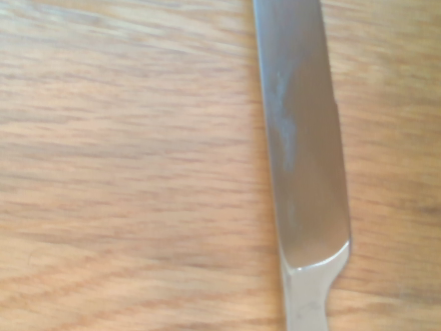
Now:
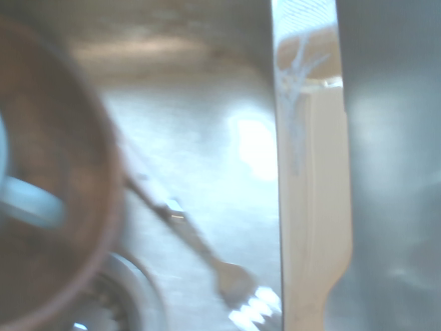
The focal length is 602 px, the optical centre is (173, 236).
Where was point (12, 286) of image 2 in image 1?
out of view
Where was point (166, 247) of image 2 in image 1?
out of view
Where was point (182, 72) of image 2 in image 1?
out of view
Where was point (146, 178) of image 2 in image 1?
out of view
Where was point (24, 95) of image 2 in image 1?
out of view
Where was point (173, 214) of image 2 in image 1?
out of view
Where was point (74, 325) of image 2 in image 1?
out of view
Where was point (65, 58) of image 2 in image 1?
out of view
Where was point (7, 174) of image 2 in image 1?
out of view
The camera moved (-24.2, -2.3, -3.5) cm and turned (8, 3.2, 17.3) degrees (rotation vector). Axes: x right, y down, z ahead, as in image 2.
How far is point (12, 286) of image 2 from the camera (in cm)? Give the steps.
In image 1: out of view, so can't triangulate
Depth by eye ≈ 35.5 cm
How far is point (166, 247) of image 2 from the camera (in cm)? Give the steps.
In image 1: out of view, so can't triangulate
Depth by eye ≈ 37.1 cm
